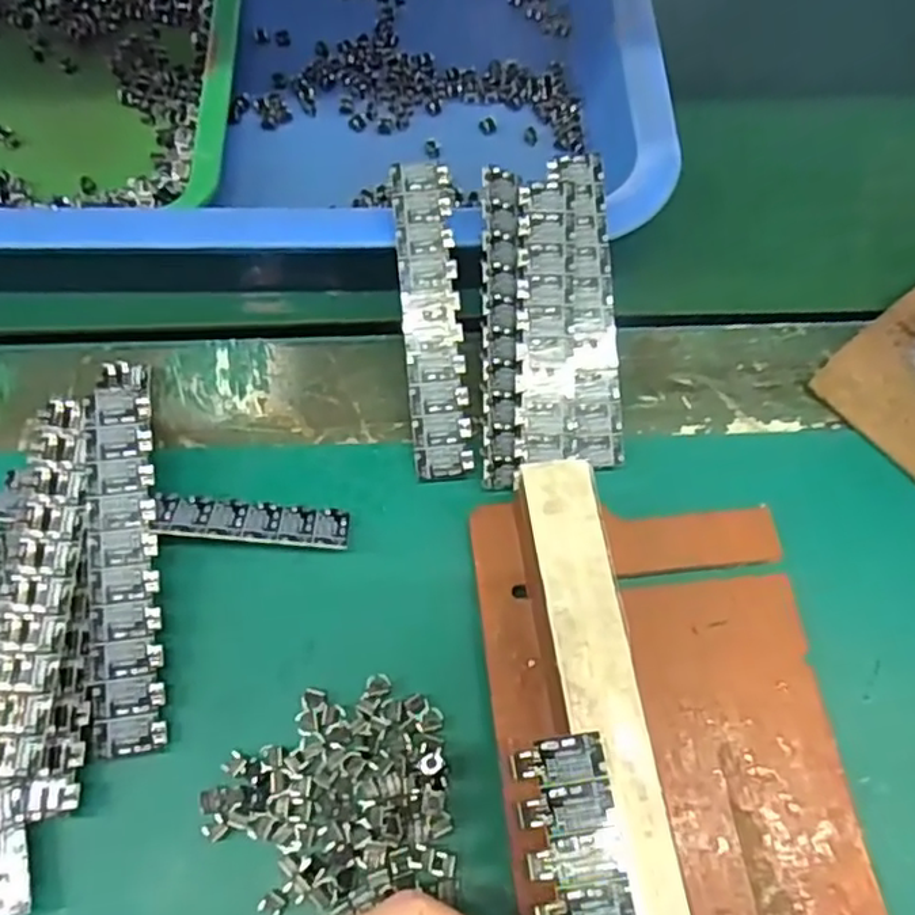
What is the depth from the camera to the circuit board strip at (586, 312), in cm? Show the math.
Edges: (574, 156), (600, 468)
Real size across the line of sight ≈ 10.8 cm
Size in pixels = sqrt((600 - 574)^2 + (468 - 156)^2) = 313 px
Focal length ≈ 770 px
Depth = focal length * real size / size in pixels = 770 * 10.8 / 313 = 26.6 cm
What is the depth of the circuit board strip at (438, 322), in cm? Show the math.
Edges: (418, 164), (446, 479)
Real size across the line of sight ≈ 10.9 cm
Size in pixels = sqrt((446 - 418)^2 + (479 - 164)^2) = 316 px
Depth = focal length * real size / size in pixels = 770 * 10.9 / 316 = 26.6 cm
